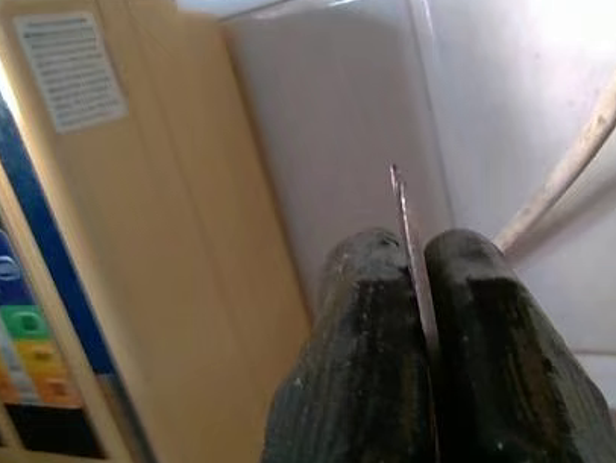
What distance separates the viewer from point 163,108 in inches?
12.43

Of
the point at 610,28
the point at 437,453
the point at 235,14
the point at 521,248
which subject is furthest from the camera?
the point at 235,14

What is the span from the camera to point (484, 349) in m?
0.062

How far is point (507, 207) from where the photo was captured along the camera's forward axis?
1.127 feet

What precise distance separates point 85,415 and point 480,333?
0.303 meters

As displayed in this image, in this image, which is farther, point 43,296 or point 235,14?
point 235,14

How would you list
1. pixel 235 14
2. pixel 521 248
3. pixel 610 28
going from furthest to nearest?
pixel 235 14
pixel 521 248
pixel 610 28

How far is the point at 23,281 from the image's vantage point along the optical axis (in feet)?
1.002

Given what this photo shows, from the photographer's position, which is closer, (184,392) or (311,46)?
(184,392)

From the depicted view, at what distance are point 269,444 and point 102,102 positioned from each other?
25.8 centimetres

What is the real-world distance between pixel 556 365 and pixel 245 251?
12.21 inches

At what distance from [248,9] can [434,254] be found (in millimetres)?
354

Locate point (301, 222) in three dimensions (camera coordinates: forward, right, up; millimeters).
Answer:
(428, -4, 7)

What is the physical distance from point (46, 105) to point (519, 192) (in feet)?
0.803

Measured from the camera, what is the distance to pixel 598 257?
323 mm

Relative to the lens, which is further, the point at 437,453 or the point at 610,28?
the point at 610,28

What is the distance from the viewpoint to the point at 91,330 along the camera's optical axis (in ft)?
0.972

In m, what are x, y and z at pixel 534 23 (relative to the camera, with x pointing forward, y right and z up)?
(0.305, 0.119, 0.110)

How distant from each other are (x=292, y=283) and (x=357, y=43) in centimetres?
16.6

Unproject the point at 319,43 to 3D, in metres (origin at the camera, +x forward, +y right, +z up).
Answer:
(0.378, 0.007, 0.118)

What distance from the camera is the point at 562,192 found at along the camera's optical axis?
0.978ft

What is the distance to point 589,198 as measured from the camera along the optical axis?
0.315 meters

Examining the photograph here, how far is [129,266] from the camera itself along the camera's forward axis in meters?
0.296
